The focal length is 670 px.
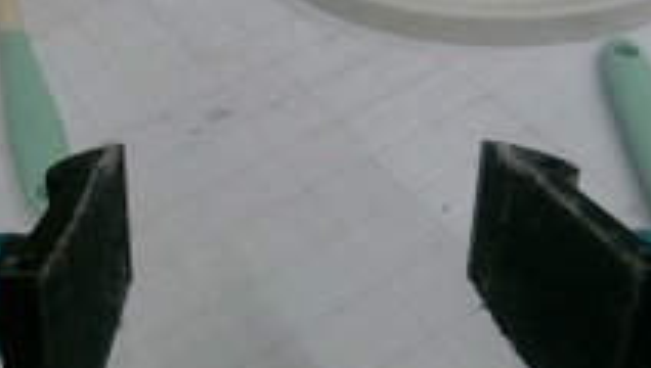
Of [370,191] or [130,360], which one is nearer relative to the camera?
[130,360]

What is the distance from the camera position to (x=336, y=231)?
19.6 centimetres

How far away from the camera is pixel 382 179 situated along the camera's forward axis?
20.8 centimetres

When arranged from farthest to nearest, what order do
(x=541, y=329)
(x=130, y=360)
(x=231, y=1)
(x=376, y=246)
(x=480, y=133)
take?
(x=231, y=1)
(x=480, y=133)
(x=376, y=246)
(x=130, y=360)
(x=541, y=329)

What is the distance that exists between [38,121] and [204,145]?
6.5 centimetres

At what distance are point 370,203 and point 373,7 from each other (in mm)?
87

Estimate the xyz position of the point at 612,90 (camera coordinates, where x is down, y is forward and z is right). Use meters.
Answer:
(-0.030, 0.225, 0.090)

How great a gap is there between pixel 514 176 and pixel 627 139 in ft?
0.431

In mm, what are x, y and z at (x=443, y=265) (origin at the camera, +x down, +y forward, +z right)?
(22, 187, 31)

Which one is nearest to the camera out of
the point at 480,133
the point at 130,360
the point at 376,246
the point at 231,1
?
the point at 130,360

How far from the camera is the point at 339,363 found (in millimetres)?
170

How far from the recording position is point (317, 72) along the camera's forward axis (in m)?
0.242

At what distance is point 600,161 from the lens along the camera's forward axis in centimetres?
20.9

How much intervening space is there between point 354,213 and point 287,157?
0.031 m

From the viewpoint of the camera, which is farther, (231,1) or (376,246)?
(231,1)

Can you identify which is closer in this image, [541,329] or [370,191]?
[541,329]

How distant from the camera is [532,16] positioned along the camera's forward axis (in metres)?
0.239

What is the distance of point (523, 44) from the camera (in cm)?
24.4

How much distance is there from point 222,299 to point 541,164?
0.109m

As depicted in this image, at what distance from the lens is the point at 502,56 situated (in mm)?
241

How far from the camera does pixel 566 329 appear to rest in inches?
3.37

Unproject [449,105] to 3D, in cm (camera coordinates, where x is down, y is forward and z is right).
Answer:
(-2.6, 22.7, 4.0)

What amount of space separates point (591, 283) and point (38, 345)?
62 millimetres
